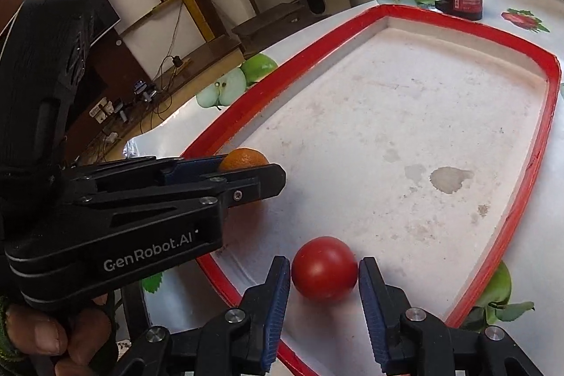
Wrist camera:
Query: If y grows downward from the top of the photo, does the small orange fruit at 240,159 have a smaller y than the tomato at 325,268?
Result: yes
Query: If the small orange fruit at 240,159 had been mistakenly moved to exactly where the tomato at 325,268 is, which way would it need to go back in the image, right or left?
Result: left
Query: Numbering them 1 and 2 from the left in this photo, which gets number 1, the tomato at 325,268 or the small orange fruit at 240,159?
Result: the small orange fruit
